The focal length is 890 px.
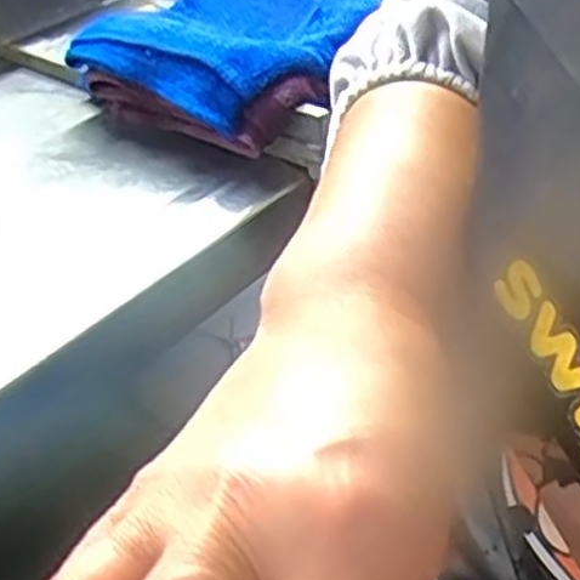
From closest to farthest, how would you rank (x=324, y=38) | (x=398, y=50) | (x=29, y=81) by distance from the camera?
1. (x=398, y=50)
2. (x=324, y=38)
3. (x=29, y=81)

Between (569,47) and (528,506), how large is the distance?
0.584ft

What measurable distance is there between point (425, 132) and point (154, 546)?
0.552 feet

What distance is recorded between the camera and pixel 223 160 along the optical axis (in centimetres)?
45.9

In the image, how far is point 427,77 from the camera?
0.319 meters

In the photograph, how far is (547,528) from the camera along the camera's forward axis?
12.81 inches

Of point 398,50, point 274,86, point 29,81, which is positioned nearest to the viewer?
point 398,50

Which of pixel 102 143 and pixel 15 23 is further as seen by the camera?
pixel 15 23

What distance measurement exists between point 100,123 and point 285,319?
0.904ft

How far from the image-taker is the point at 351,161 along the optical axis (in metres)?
0.308

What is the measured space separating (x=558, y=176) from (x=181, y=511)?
0.129 m

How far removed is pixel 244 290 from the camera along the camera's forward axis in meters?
0.436

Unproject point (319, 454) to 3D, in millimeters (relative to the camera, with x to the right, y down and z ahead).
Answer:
(7, 35, 192)

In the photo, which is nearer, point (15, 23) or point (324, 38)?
point (324, 38)

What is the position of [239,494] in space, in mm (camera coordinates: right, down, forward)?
(-10, 43, 188)

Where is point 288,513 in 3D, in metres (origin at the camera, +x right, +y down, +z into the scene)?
(0.000, 0.046, 0.182)

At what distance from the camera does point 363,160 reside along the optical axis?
307 millimetres

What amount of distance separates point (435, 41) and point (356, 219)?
0.085m

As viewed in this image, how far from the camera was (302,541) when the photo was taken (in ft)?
0.594

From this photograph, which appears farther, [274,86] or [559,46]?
[274,86]

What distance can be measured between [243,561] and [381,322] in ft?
0.266

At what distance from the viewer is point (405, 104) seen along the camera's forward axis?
315 millimetres

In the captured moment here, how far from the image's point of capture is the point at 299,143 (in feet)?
1.405
